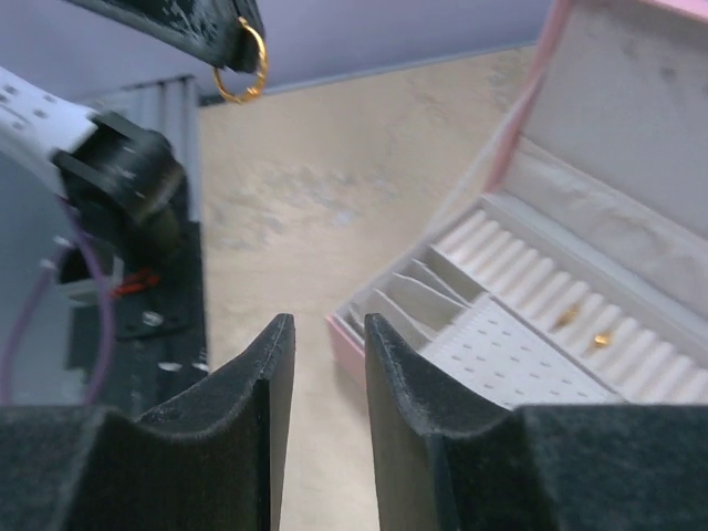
Compute the depth of the spot at (128, 224) in camera coordinates. No need to be exact.
=> 379 mm
What's the difference between how far the spot at (52, 125) is and how far the spot at (204, 498) is from the camera? No need to be exact.
=> 309 mm
If I'm looking through this camera, how far away is the spot at (585, 152)? No need to be exact.
=> 344 mm
distance camera the spot at (168, 320)
No need to be exact.
=> 434 mm
Depth to the spot at (292, 476), please. No need to be exact.
=> 363 mm
